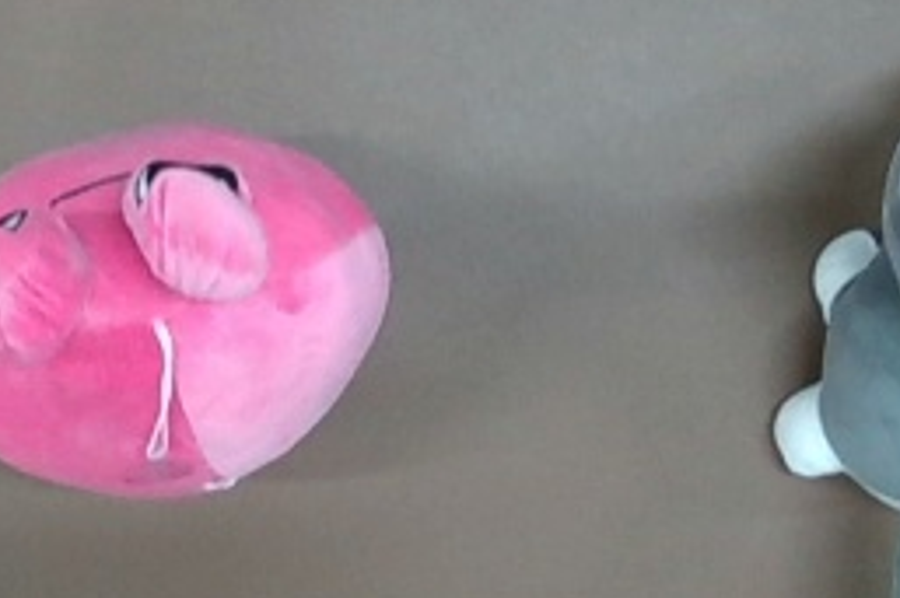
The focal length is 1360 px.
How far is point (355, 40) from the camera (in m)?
0.613
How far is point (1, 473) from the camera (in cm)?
62.6
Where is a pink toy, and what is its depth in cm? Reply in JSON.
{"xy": [155, 305], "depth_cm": 46.4}
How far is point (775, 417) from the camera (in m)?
0.618
